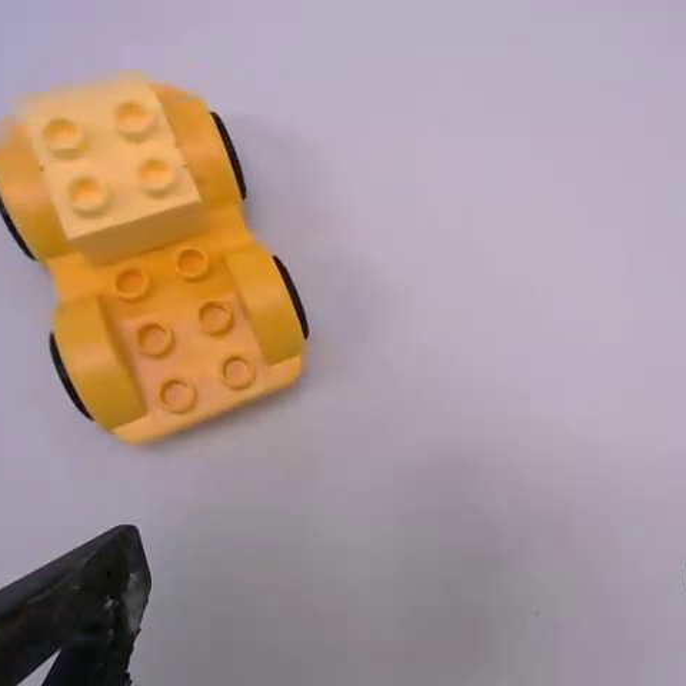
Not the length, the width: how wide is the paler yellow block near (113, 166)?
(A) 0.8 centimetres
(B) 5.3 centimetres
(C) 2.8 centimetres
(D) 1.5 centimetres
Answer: B
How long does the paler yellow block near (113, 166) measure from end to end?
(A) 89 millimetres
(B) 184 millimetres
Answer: A
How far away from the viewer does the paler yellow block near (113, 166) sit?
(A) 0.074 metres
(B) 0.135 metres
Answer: B
